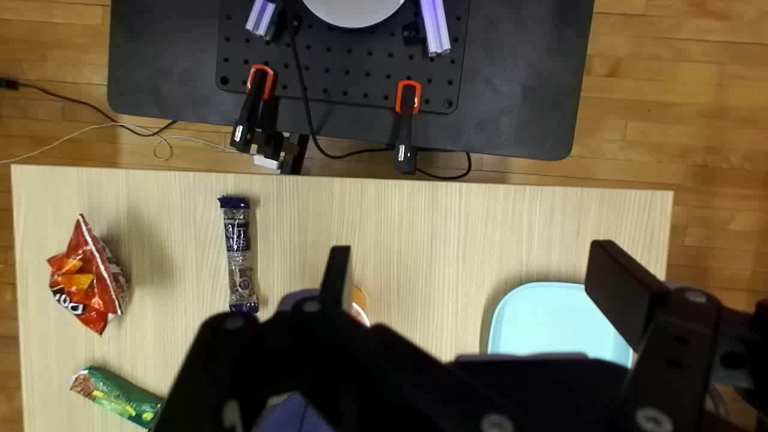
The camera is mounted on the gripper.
Input: How wide must the gripper open to fit around the red chip bag?
Output: Close to 0.107 m.
Input: how far the red chip bag at x=87, y=278 from the light-blue plate at x=540, y=318
Output: Looks like 0.592 m.
Input: What's the straight distance from the nut bar at x=239, y=252 over to the green-wrapped snack at x=117, y=396?
Output: Estimated: 0.273 m.
Input: what is distance of the nut bar to the camera
Output: Around 0.590 m.
